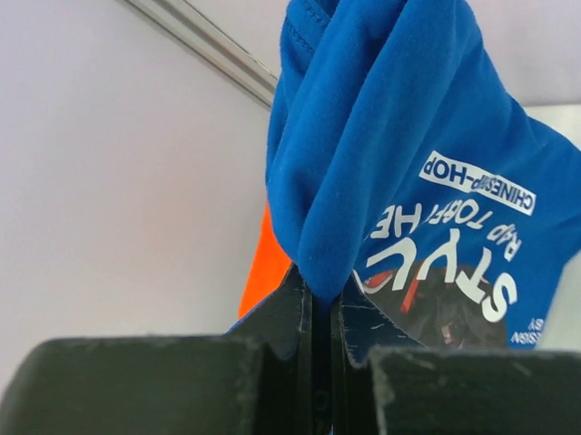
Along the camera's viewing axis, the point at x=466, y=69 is 5 in out.
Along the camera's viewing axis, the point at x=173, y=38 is 17 in out.
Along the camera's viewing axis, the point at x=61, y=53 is 14 in out.
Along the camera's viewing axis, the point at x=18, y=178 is 14 in out.
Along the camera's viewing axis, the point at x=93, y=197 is 16 in out.
